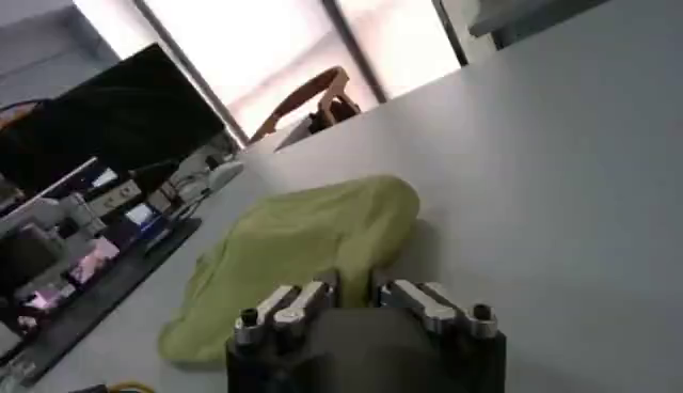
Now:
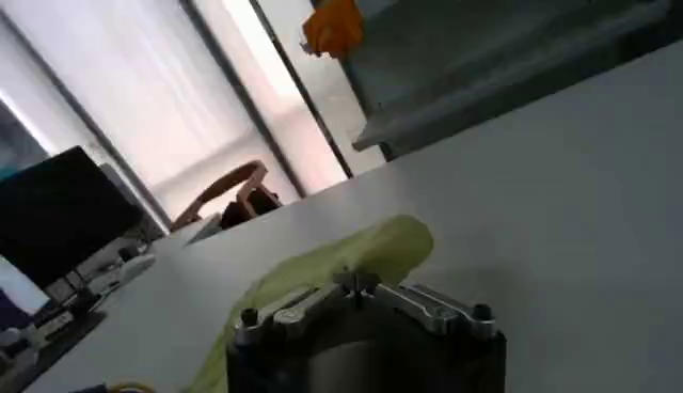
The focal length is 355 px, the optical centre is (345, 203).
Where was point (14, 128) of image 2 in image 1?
[98, 44]
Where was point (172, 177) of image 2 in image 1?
[248, 92]
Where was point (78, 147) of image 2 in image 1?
[155, 45]
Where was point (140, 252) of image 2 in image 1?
[226, 160]
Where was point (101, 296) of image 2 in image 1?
[194, 203]
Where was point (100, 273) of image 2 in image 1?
[191, 181]
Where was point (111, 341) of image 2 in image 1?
[211, 249]
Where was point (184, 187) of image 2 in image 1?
[260, 100]
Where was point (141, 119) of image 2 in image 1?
[213, 26]
